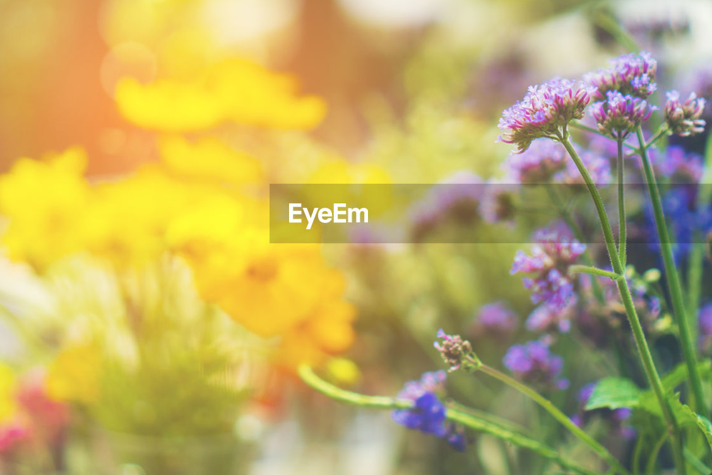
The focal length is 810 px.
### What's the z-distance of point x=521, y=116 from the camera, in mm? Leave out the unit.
258

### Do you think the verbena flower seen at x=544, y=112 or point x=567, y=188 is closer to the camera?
verbena flower seen at x=544, y=112

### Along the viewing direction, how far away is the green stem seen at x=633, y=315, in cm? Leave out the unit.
25.6

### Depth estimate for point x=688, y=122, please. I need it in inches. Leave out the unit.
10.3

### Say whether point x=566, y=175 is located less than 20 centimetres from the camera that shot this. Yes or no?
no

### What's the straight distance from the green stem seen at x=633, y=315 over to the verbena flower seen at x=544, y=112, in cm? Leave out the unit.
7.0

